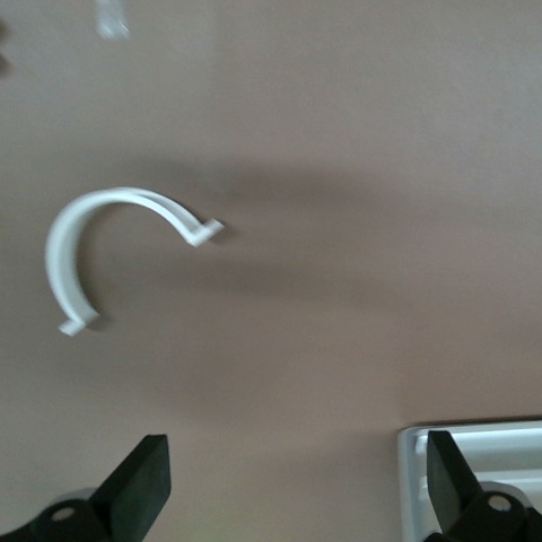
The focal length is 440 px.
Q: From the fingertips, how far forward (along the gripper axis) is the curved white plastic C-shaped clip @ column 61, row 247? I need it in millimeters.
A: approximately 257 millimeters
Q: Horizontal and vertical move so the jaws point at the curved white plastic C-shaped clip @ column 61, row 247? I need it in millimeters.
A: left 244 millimeters, up 67 millimeters
